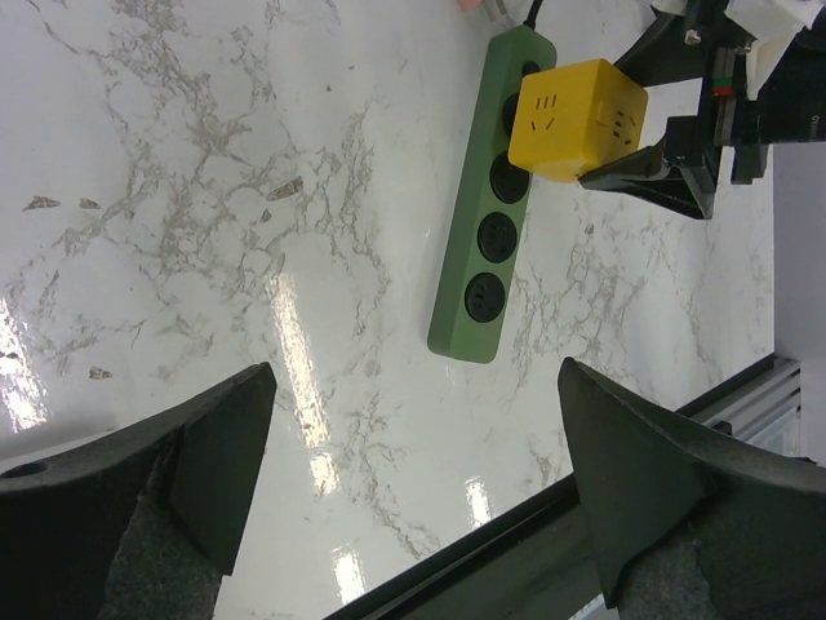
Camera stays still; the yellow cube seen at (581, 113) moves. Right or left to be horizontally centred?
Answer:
left
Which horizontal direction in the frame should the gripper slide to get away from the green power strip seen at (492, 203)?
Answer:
left
